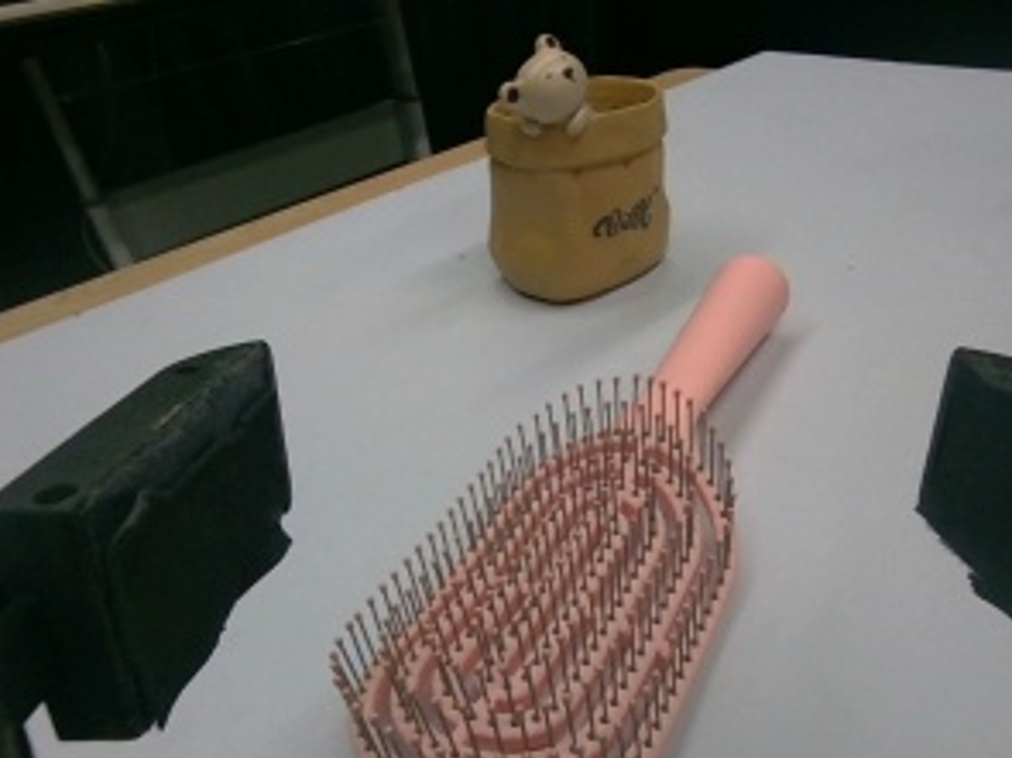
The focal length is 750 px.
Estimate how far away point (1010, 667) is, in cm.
17.1
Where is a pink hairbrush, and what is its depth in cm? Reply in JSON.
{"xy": [516, 656], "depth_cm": 16.2}
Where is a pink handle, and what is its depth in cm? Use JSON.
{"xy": [746, 300], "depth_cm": 27.0}
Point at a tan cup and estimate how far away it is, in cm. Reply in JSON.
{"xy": [578, 197], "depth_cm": 30.4}
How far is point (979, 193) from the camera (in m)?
0.39
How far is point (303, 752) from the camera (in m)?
0.17
